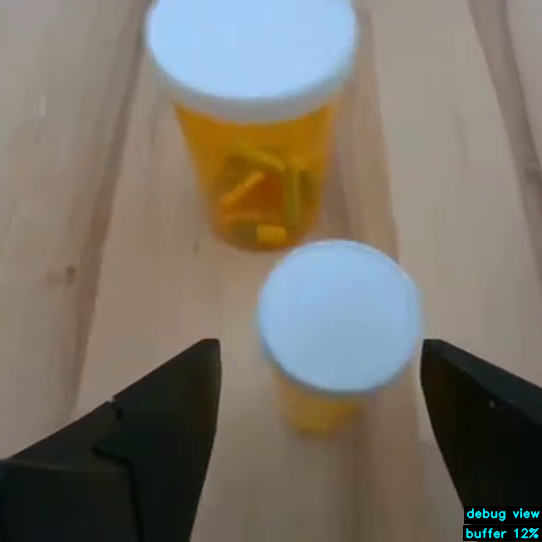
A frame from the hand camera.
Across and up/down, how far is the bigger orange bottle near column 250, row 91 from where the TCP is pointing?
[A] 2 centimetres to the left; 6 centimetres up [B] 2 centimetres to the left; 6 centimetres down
A
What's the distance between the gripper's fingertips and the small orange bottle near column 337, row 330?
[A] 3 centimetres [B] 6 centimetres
A
